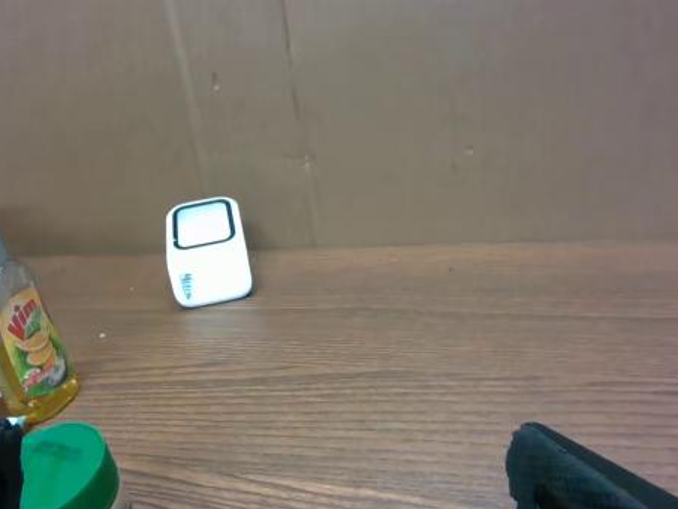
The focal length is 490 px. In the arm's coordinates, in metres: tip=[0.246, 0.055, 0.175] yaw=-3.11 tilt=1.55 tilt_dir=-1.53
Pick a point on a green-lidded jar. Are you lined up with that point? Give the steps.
Green-lidded jar: at (77, 506)
Spot straight below the gripper: below the image
Error right in the image ≈ -0.112 m
Error up in the image ≈ 0.084 m
Image right, in the arm's axes = (cos(yaw), sin(yaw)) = (cos(-3.11), sin(-3.11)) = (-1.000, -0.032)
Image up, in the arm's axes = (-sin(yaw), cos(yaw)) = (0.032, -1.000)
Move = error right · image right + error up · image up = -0.112 · (-1.000, -0.032) + 0.084 · (0.032, -1.000) = (0.115, -0.080) m
Goal = tip + move = (0.246, 0.055) + (0.115, -0.080) = (0.361, -0.025) m
Distance to move = √(0.115² + (-0.080)²) = 0.140 m
Lined up (within 0.02 m)? 0.140 ≥ 0.02, so no
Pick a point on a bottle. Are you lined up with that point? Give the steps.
Bottle: at (20, 345)
Spot straight below the gripper: below the image
Error right in the image ≈ -0.226 m
Error up in the image ≈ 0.246 m
Image right, in the arm's axes = (cos(yaw), sin(yaw)) = (cos(-3.11), sin(-3.11)) = (-1.000, -0.032)
Image up, in the arm's axes = (-sin(yaw), cos(yaw)) = (0.032, -1.000)
Move = error right · image right + error up · image up = -0.226 · (-1.000, -0.032) + 0.246 · (0.032, -1.000) = (0.234, -0.239) m
Goal = tip + move = (0.246, 0.055) + (0.234, -0.239) = (0.480, -0.184) m
Distance to move = √(0.234² + (-0.239)²) = 0.334 m
Lined up (within 0.02 m)? 0.334 ≥ 0.02, so no
